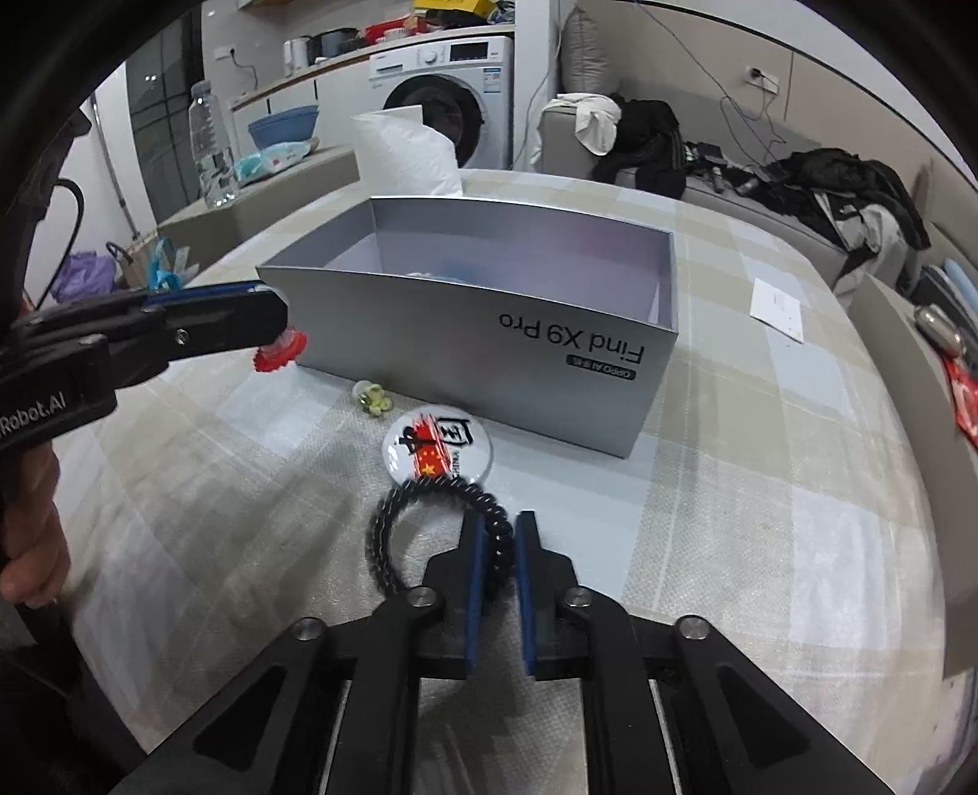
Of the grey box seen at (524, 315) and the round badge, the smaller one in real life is the round badge.
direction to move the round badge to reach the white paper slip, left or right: right
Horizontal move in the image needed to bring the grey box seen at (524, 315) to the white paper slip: right.
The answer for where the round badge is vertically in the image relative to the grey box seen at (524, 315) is down.
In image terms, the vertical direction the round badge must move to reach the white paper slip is up.
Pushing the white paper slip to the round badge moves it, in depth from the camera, closer
